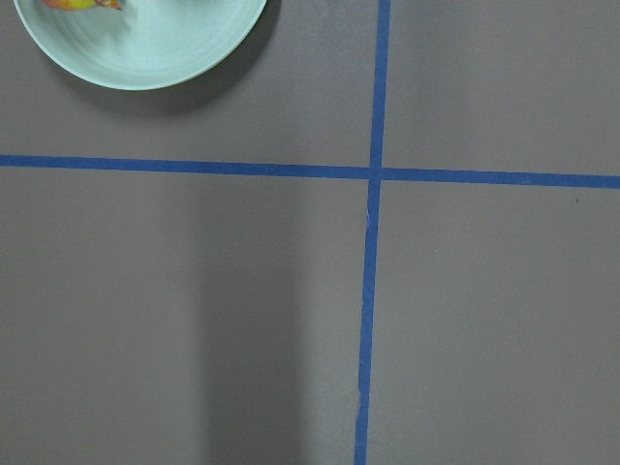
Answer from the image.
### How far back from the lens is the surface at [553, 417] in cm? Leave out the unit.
37.4

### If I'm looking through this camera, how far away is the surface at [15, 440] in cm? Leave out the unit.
41.1

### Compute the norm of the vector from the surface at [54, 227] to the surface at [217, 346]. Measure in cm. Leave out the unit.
18.3

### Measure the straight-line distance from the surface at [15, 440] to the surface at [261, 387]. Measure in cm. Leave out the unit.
23.7

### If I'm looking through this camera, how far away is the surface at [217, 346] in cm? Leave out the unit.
39.5

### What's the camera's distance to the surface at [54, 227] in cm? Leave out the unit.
40.4

